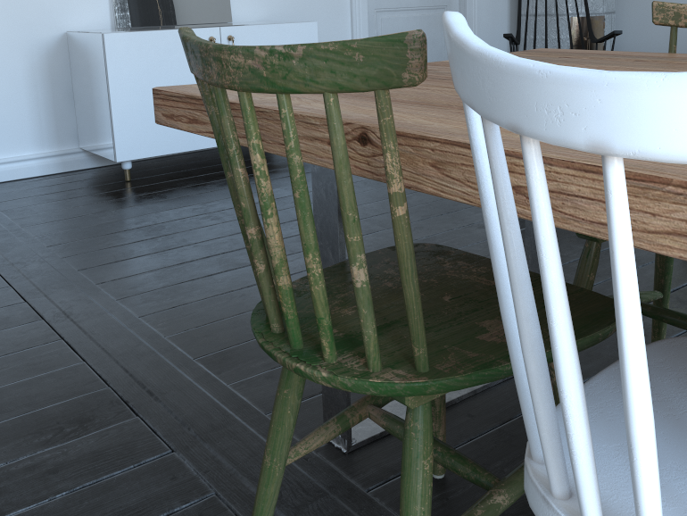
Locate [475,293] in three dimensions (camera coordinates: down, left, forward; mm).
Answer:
(49, -188, 1120)

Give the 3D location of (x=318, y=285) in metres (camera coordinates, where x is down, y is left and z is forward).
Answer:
(0.03, 0.03, 0.89)

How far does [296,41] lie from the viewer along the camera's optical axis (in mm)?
4189

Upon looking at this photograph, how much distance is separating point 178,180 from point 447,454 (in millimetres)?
2992

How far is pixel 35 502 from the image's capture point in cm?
147

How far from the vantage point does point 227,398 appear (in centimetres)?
179

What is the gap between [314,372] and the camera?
0.92m

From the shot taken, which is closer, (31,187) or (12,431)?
(12,431)

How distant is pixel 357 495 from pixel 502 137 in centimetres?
87

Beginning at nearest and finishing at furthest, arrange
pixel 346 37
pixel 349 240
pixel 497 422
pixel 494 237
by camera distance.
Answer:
pixel 494 237, pixel 349 240, pixel 497 422, pixel 346 37

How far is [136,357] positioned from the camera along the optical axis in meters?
1.99

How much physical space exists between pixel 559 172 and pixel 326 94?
0.78 ft

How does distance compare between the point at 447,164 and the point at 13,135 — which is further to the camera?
the point at 13,135

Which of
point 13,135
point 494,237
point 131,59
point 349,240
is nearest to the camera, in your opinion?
point 494,237

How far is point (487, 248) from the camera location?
269 cm

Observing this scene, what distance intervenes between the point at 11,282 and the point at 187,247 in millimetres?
590

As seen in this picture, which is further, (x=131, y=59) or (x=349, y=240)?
(x=131, y=59)

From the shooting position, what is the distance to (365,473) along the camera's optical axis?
1500mm

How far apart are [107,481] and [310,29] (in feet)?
10.4

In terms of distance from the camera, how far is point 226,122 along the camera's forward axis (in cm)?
91

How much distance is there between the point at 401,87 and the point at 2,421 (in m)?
1.38

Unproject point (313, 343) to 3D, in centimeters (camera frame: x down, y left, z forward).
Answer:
(10, 4, 99)

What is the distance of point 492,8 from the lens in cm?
576
